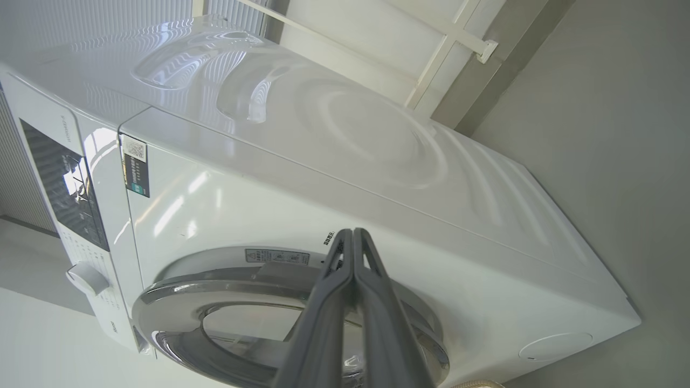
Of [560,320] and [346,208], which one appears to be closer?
[346,208]

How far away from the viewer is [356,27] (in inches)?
33.78

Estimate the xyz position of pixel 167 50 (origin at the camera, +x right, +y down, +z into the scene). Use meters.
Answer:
(-0.234, -0.188, 0.344)

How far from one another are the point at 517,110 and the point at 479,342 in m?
0.699

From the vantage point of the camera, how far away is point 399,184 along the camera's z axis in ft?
1.012

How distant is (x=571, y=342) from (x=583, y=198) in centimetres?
31.2

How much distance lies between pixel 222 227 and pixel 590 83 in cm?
81.4

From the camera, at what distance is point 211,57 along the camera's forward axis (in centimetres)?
37.3

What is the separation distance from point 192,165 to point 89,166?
0.110 meters

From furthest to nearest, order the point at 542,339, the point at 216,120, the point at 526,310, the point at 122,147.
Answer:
the point at 542,339, the point at 526,310, the point at 216,120, the point at 122,147

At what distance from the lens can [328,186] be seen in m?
0.257

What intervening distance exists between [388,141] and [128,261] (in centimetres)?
36.6

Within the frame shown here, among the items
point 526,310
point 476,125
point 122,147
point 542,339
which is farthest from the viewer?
point 476,125

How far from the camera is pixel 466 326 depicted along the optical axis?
337 mm

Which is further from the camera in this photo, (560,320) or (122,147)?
(560,320)

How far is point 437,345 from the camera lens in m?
0.286

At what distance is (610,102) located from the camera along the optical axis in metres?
0.531

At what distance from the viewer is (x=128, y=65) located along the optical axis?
0.285 meters

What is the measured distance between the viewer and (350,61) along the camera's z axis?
36.20 inches

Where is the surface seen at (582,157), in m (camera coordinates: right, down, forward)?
(0.511, -0.075, 0.554)

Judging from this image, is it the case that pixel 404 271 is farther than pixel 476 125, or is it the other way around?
pixel 476 125

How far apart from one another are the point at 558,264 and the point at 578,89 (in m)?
0.538

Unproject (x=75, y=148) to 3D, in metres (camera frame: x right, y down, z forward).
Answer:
(-0.240, -0.040, 0.228)
